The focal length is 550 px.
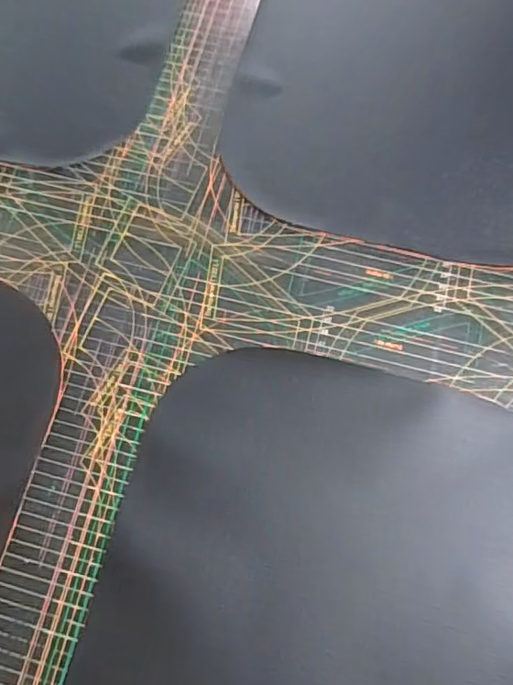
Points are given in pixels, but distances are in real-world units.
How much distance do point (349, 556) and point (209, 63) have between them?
439 mm

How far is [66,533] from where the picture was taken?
383 mm

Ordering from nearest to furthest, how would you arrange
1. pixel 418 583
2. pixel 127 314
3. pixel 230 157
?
pixel 418 583, pixel 127 314, pixel 230 157

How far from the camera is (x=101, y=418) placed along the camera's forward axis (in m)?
0.410

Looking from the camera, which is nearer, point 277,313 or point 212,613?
point 212,613

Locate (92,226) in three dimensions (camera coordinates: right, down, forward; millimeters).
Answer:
(-140, -96, 458)

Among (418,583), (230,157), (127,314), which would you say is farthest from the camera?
(230,157)

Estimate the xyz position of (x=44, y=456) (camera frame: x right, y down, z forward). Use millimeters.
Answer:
(-161, 87, 399)

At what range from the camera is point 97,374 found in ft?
1.379

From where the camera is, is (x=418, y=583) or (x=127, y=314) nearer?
(x=418, y=583)

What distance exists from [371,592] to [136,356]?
0.243 meters

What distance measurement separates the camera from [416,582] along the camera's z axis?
37.6cm

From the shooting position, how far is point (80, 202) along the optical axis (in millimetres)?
464

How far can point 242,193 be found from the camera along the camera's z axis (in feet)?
1.547

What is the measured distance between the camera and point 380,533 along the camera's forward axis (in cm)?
38.7

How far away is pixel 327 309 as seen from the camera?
44.2 cm

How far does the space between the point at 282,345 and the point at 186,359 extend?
3.01 inches

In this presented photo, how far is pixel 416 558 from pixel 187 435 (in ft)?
0.601

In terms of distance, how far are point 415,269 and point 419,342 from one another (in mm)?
62

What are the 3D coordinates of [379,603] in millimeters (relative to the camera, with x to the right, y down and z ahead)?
(84, 182, 376)

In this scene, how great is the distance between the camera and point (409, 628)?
370 millimetres

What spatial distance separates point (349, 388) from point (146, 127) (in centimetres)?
29.1
